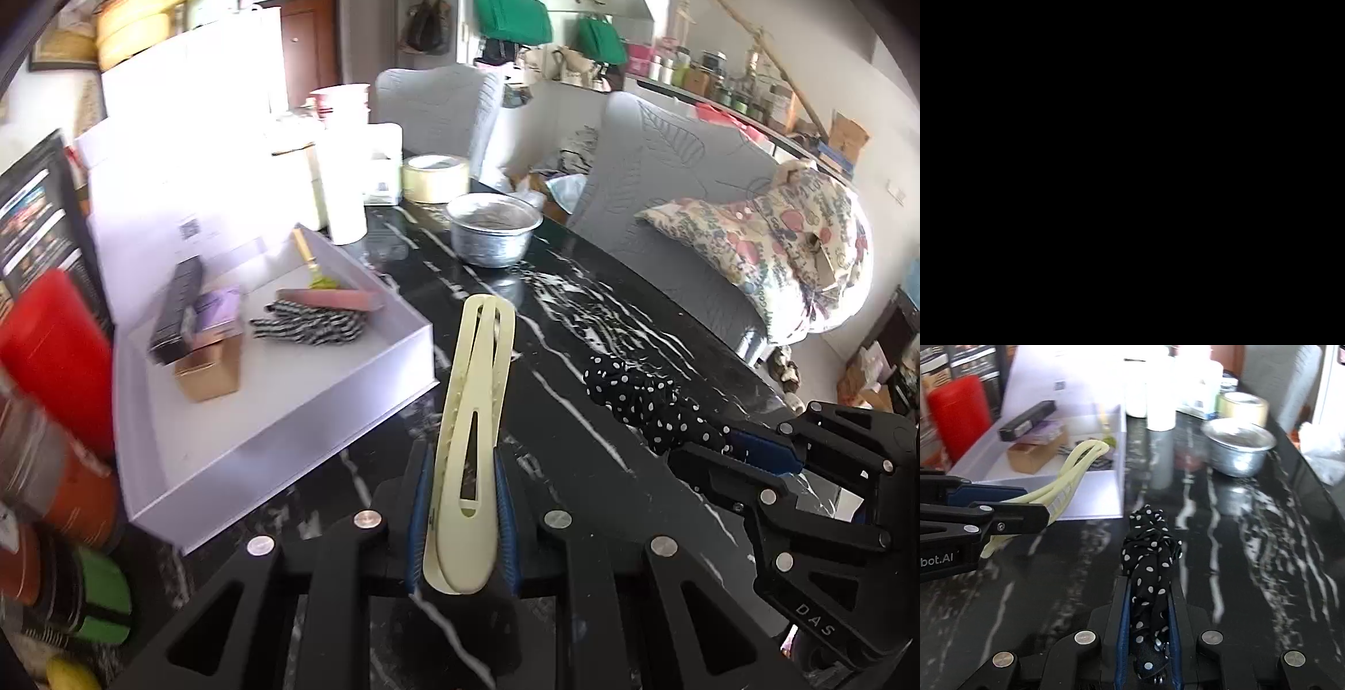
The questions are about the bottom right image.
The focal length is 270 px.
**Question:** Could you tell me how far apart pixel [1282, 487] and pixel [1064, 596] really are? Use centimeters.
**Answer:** Around 29.4 cm.

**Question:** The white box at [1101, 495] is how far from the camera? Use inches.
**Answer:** Around 10.7 in.

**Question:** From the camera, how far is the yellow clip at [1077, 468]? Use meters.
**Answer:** Around 0.174 m.

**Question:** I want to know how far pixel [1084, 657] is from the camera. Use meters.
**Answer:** Around 0.069 m.

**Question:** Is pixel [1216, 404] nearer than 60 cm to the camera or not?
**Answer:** Yes.

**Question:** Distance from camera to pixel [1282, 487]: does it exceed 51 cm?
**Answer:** No.

